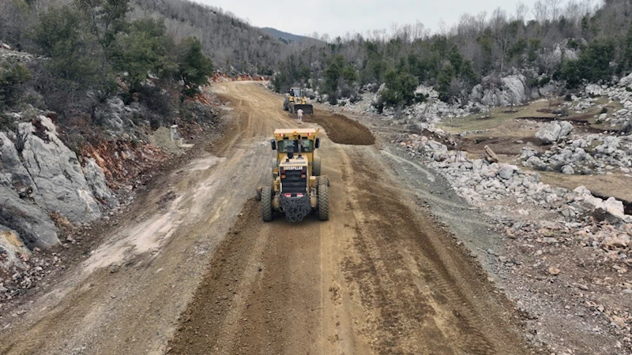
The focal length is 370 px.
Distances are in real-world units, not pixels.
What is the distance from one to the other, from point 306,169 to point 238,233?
8.94 feet

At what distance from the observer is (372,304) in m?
7.68

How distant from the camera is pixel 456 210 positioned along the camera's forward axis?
41.2 feet

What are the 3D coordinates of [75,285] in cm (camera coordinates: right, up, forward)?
(-551, -247, 858)

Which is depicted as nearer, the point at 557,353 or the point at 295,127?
the point at 557,353

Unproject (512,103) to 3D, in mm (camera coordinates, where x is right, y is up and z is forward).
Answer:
(19111, 7190, 36438)

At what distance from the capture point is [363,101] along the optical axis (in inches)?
1709

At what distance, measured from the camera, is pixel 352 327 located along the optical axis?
7.04 m

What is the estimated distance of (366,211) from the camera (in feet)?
40.0

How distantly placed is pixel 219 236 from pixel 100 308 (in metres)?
3.57

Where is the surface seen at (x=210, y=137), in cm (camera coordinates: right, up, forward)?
(-648, 245, 2298)

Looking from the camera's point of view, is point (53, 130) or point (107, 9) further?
point (107, 9)

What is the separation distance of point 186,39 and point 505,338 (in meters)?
25.3

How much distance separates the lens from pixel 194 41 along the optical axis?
2522 cm

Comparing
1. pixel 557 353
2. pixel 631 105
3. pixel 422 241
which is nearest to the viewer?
pixel 557 353

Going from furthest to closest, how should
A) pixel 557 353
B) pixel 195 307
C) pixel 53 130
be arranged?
pixel 53 130 > pixel 195 307 > pixel 557 353

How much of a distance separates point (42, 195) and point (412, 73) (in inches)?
1760

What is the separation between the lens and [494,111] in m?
34.5

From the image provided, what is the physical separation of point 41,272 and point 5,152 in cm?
369

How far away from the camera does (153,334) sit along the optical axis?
6941 mm

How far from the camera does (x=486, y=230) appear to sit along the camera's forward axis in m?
11.0

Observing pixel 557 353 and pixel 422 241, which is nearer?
pixel 557 353

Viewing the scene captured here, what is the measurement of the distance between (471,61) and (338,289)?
41747mm
